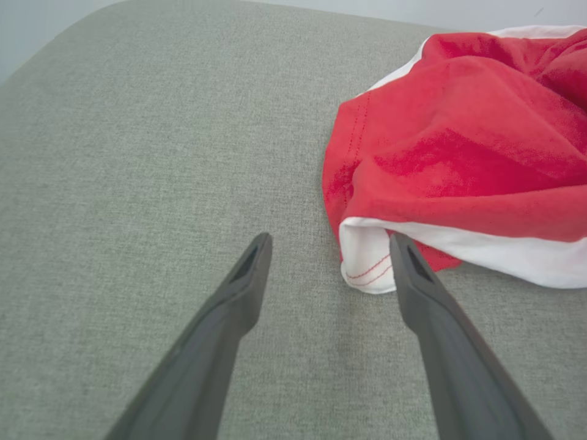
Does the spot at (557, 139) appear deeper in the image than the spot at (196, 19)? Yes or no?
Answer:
no
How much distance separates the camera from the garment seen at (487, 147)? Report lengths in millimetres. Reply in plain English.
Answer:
The camera depth at the garment seen at (487, 147) is 126 millimetres.
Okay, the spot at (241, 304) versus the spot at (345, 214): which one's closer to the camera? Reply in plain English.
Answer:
Comparing the spot at (241, 304) with the spot at (345, 214), the nearer to the camera is the spot at (241, 304).
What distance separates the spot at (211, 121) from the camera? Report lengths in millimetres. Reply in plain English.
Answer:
Along the camera's viewing axis, the spot at (211, 121) is 200 millimetres out.
